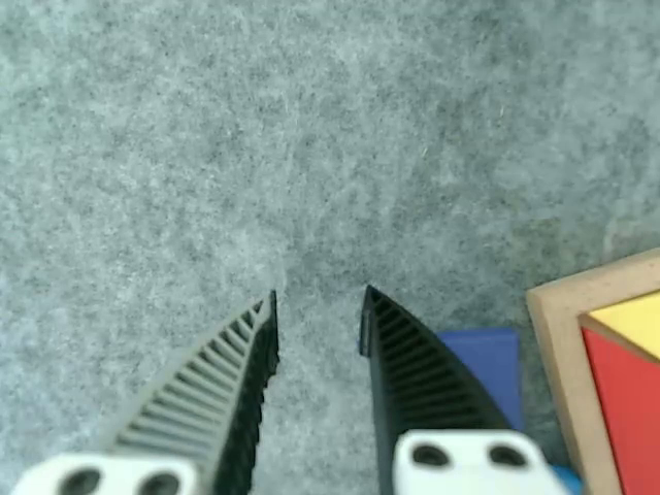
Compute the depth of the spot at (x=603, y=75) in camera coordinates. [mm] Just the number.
140
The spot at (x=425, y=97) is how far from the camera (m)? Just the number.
0.139
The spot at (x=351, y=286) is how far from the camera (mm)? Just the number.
143
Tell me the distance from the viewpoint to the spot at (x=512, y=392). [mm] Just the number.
139
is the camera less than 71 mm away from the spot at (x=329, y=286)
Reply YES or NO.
NO.
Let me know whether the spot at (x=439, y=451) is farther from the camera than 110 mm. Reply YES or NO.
NO.
